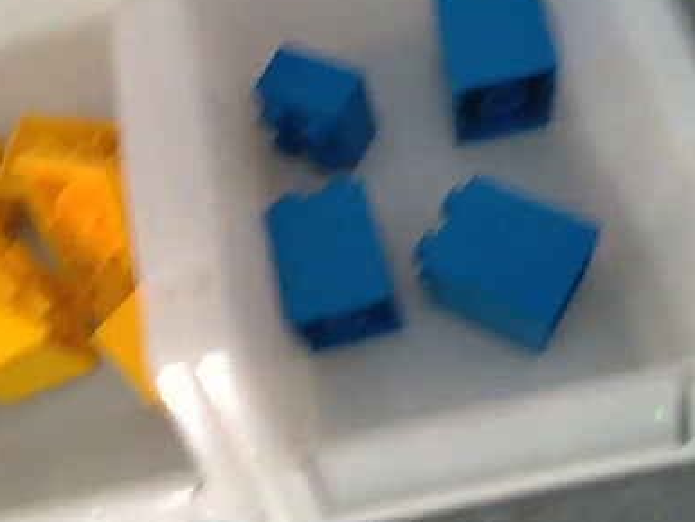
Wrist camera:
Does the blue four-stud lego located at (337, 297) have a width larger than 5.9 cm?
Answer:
no
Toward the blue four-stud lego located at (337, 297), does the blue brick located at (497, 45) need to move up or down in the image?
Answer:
down
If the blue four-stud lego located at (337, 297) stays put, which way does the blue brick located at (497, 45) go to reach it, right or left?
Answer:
left
